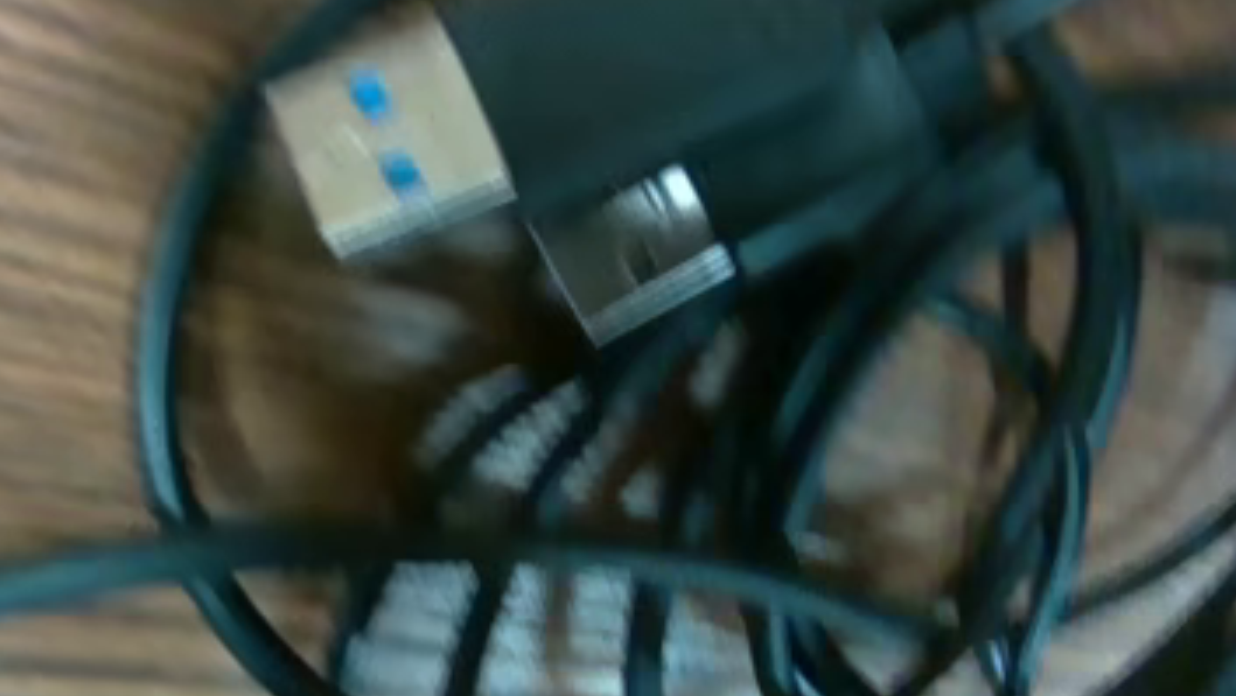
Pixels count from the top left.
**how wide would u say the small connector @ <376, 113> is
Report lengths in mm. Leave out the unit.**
14

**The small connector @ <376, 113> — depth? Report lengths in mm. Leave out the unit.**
80

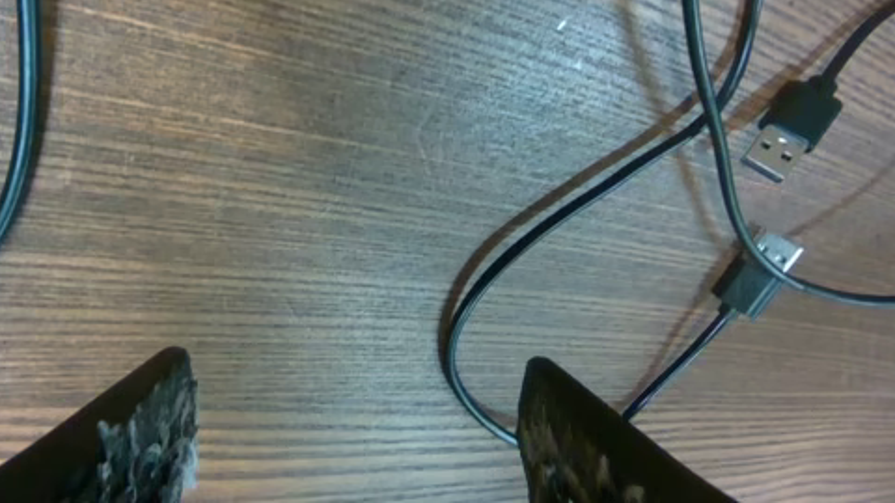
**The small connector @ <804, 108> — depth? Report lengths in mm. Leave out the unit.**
176

